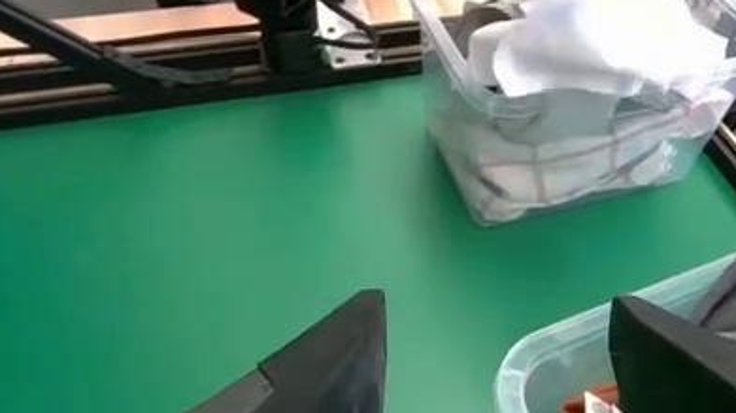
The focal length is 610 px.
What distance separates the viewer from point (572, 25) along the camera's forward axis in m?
0.387

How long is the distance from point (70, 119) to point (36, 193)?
0.093 meters

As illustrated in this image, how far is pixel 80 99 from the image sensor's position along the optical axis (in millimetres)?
607

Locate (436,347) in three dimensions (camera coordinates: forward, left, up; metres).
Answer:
(0.434, -0.050, -0.101)

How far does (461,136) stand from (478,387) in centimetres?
18.7

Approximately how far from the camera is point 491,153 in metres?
0.446

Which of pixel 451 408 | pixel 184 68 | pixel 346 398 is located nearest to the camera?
pixel 346 398

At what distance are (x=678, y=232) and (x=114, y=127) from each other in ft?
1.704

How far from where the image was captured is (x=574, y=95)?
406mm

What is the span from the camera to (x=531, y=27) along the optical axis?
1.300 ft

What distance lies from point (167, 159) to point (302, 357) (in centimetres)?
52.5

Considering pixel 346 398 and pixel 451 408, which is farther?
pixel 451 408

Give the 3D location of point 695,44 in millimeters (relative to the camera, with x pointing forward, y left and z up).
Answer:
(417, -237, 118)

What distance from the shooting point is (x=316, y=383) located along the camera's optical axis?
0.238 feet

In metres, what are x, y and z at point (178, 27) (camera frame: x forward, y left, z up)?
(0.690, 0.202, 0.193)

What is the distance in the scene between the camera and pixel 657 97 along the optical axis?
413 mm

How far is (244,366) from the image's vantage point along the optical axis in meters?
0.432

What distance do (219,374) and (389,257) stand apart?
5.95 inches

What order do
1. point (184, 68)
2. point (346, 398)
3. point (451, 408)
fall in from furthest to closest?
point (184, 68), point (451, 408), point (346, 398)

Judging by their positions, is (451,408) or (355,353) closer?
(355,353)

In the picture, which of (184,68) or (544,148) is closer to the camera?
(544,148)

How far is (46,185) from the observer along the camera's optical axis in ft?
1.816

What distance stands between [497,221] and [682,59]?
0.612ft
